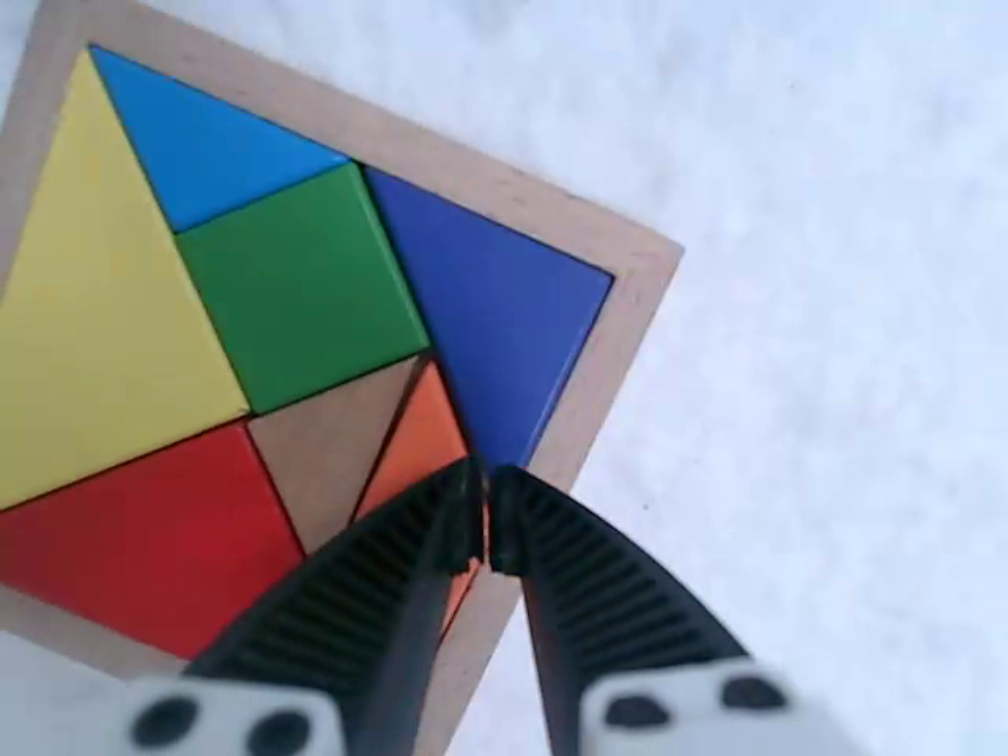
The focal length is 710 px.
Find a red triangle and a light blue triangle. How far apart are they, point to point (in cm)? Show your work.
Red triangle: pixel (142, 544), depth ≈ 13.3 cm
Light blue triangle: pixel (196, 142), depth ≈ 12.1 cm
Offset in the image plane ≈ 7.3 cm
Depth offset = 13.3 - 12.1 = 1.2 cm
Total distance = √(offset in the image plane² + depth offset²) = √(7.3² + 1.2²) = 7.4 cm
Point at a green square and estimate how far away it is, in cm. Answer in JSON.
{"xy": [301, 282], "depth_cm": 12.5}
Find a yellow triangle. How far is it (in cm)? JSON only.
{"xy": [88, 331], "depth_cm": 12.6}
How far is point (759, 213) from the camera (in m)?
0.129
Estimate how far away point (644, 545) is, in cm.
14.1
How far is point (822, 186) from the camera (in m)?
0.128
